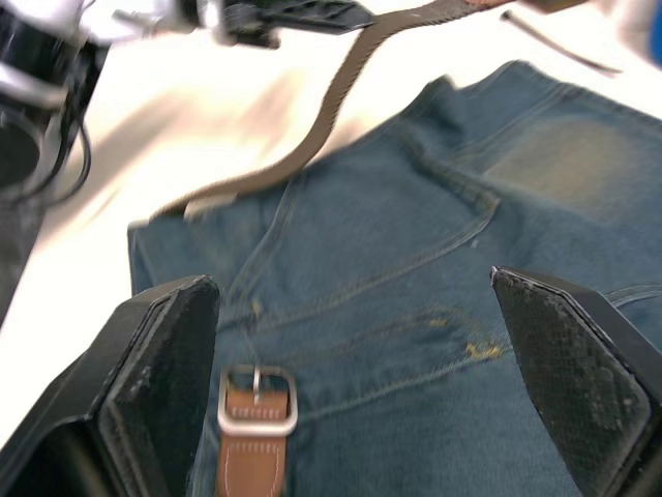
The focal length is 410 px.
What's the camera depth reading for the spot at pixel (205, 245)? A rough figure will do. Answer: 305 millimeters
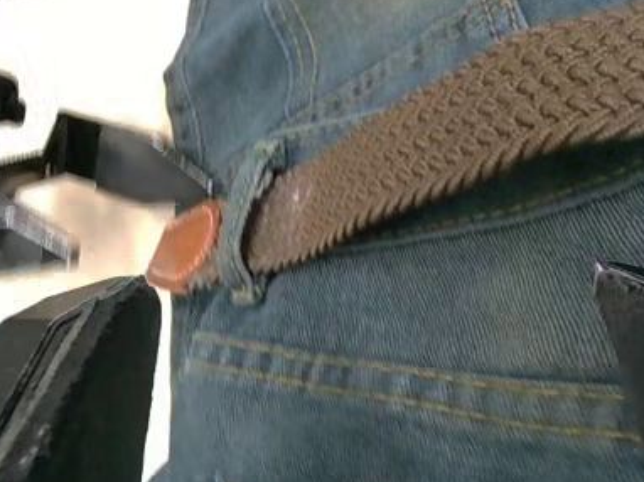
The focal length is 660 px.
What's the camera depth reading for the spot at pixel (253, 41)? A rough figure will do. Answer: 273 millimeters
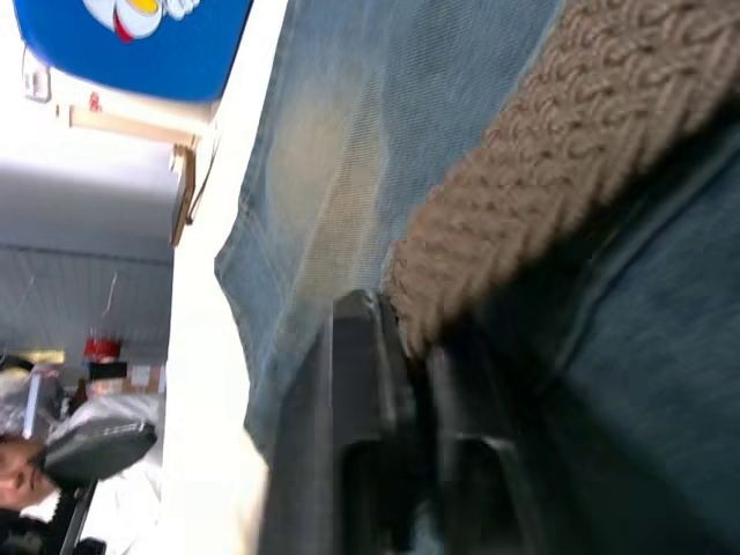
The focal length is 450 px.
What's the camera depth reading for the spot at pixel (628, 75)? A rough figure will do. Answer: 63 millimeters
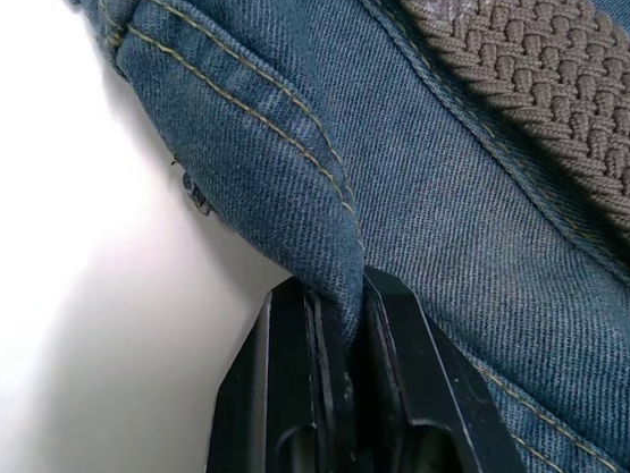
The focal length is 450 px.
What's the camera depth reading for the spot at pixel (240, 301)? A rough figure will do. Answer: 102 millimeters
